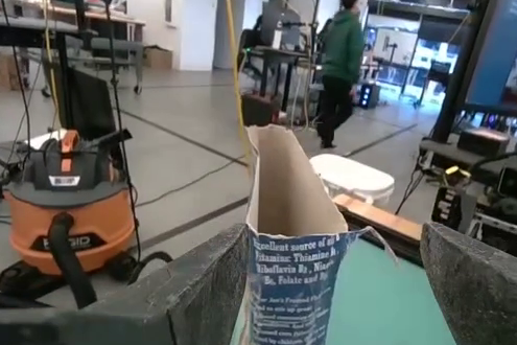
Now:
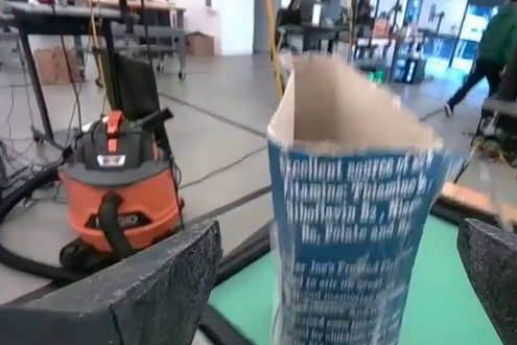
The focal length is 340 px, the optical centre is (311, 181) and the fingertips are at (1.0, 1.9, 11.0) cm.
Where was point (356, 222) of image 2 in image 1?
[296, 275]
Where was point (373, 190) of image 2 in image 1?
[305, 258]
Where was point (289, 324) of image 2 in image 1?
[255, 335]
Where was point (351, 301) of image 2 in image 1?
[293, 320]
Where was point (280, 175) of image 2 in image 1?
[253, 249]
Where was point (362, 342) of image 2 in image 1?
out of view
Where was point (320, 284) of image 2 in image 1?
[274, 310]
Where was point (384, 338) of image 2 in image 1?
[315, 343]
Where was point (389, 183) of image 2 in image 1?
[313, 254]
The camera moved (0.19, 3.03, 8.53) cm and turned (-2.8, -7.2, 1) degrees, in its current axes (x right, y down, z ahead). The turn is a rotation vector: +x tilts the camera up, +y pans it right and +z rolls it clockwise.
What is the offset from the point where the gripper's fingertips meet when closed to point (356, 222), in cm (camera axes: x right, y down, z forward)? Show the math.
Match in image 1: (296, 275)
Lens distortion: small
Corrected for the turn = (296, 275) rotated by (2.8, 7.2, -1) degrees = (340, 257)
Disparity in y = 257 − 222 = 35 px
Pixels from centre = 257 − 181 = 76 px
Depth = (focal length × move down − pixels from centre × move ahead) ÷ disparity = (340 × 3.03 − 76 × 8.53) ÷ 35 = (1030.2 − 648.28) ÷ 35 = 381.92 ÷ 35 = 10.9 cm
Right of the camera = (x − centre x) × depth ÷ focal length = (356 − 311) × 10.9 ÷ 340 = 1.4 cm
Down from the camera = (y − centre y) × depth ÷ focal length = (222 − 181) × 10.9 ÷ 340 = 1.3 cm
From the fingertips = (right, down, depth) − fingertips = (1.4, 1.3, 10.9) − (1.0, 1.9, 11.0) = (0.4, -0.6, -0.1) cm
Between the fingers? yes
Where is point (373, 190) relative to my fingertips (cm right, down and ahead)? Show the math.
Match in image 1: (305, 258)
Lens distortion: small
Corrected for the turn = (305, 258) rotated by (2.8, 7.2, -1) degrees = (349, 241)
Disparity in y = 241 − 190 = 51 px
Pixels from centre = 241 − 181 = 60 px
Depth = (focal length × move down − pixels from centre × move ahead) ÷ disparity = (340 × 3.03 − 60 × 8.53) ÷ 51 = (1030.2 − 511.8) ÷ 51 = 518.4 ÷ 51 = 10.2 cm
Right of the camera = (x − centre x) × depth ÷ focal length = (373 − 311) × 10.2 ÷ 340 = 1.9 cm
Down from the camera = (y − centre y) × depth ÷ focal length = (190 − 181) × 10.2 ÷ 340 = 0.3 cm
From the fingertips = (right, down, depth) − fingertips = (1.9, 0.3, 10.2) − (1.0, 1.9, 11.0) = (0.9, -1.6, -0.8) cm
Between the fingers? maybe
